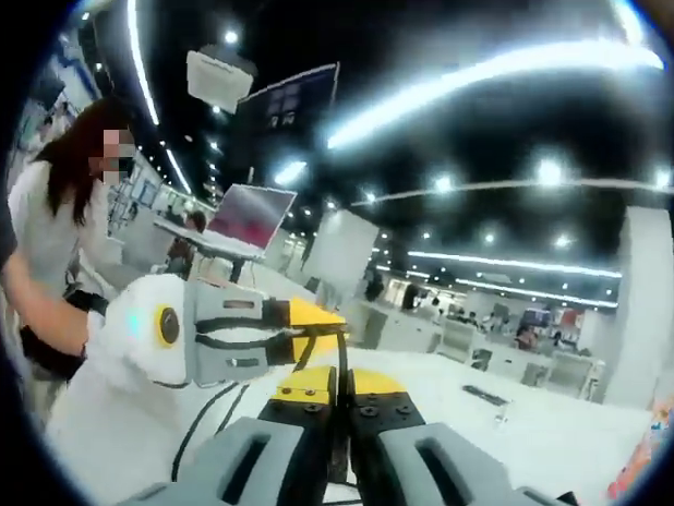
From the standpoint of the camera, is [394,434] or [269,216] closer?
[394,434]

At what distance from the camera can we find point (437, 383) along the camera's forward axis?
0.527 m

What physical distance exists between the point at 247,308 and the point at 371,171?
3.815m

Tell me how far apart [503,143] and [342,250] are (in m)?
3.592

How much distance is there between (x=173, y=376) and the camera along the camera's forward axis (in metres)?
0.106

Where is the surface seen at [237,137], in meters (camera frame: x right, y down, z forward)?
(-0.470, -0.533, 0.905)

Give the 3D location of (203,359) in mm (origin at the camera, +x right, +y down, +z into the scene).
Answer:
(-105, 81, 143)

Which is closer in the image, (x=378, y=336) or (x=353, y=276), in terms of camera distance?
(x=378, y=336)

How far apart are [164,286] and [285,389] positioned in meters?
0.111

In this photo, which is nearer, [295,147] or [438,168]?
[295,147]

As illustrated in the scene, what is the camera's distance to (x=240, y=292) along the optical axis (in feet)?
0.572

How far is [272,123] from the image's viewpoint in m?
0.762

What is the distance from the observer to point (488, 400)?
16.00 inches

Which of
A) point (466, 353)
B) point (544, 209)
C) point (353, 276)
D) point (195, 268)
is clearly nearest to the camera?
point (195, 268)

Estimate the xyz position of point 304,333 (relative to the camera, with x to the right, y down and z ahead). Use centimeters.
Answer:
(-2.6, 6.4, 17.6)

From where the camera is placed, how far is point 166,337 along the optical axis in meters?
0.107

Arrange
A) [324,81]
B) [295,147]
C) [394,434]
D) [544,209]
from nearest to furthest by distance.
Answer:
1. [394,434]
2. [324,81]
3. [295,147]
4. [544,209]

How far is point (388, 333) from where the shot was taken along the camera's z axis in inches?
114.31

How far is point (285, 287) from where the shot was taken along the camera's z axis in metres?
2.206

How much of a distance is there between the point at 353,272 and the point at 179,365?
454.5 centimetres

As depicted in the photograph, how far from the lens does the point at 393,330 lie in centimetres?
284.6

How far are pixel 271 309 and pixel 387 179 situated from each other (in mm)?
3820

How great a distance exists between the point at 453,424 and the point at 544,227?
13.271 feet
